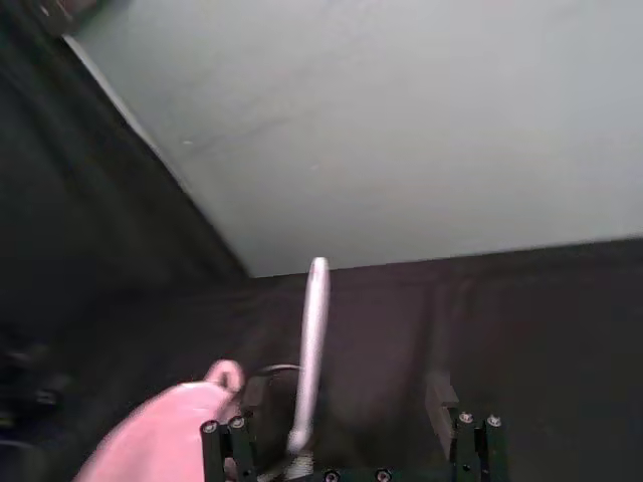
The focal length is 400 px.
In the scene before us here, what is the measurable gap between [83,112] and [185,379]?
661 millimetres

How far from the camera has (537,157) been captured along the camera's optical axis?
0.645 meters

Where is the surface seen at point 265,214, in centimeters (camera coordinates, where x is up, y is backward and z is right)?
(6.6, -96.0, -13.3)

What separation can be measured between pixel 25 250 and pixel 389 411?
850 millimetres

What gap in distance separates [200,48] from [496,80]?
0.524m

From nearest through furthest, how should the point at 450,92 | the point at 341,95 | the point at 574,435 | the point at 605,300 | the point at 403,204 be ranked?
the point at 574,435
the point at 605,300
the point at 450,92
the point at 341,95
the point at 403,204

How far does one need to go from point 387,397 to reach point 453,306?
112mm

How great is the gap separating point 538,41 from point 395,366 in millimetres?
487

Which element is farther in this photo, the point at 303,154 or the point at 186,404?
the point at 303,154

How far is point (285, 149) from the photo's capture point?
81.3 centimetres

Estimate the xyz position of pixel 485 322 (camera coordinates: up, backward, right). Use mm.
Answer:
(-74, -360, 151)

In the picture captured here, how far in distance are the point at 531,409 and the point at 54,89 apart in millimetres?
991

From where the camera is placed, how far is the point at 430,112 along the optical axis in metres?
0.659

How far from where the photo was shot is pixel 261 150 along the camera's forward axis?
33.00 inches

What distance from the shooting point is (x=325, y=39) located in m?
0.644

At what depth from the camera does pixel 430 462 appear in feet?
0.956

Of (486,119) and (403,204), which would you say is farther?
(403,204)

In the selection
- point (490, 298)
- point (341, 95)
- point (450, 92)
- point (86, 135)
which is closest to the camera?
point (490, 298)

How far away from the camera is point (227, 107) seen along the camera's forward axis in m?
0.800

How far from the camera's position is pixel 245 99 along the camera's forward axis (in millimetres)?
772

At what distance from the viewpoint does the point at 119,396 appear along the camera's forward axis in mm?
551

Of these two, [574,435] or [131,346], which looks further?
[131,346]

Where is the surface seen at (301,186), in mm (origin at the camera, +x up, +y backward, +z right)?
(121, -862, -41)
